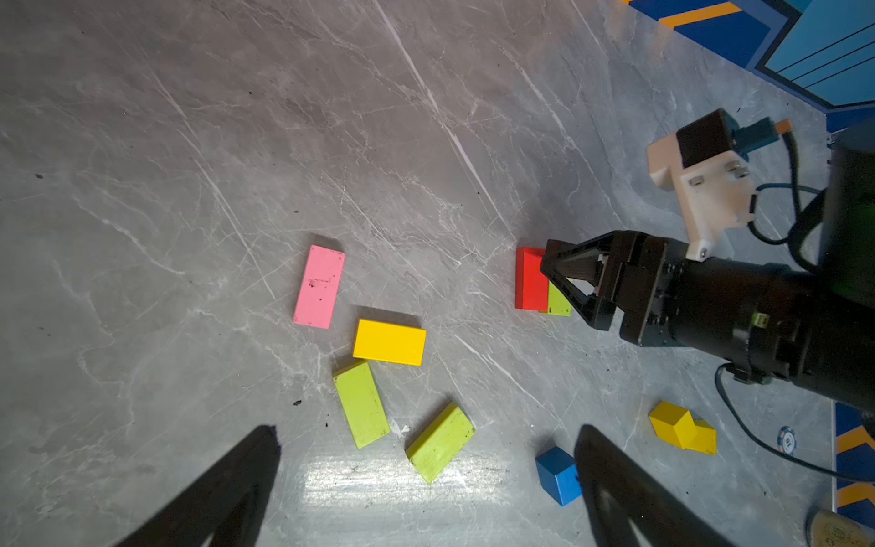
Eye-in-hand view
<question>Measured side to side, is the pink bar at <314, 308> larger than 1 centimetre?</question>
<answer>yes</answer>
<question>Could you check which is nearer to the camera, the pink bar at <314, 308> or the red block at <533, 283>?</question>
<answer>the pink bar</answer>
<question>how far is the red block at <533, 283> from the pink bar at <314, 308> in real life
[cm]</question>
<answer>approx. 21.0 centimetres</answer>
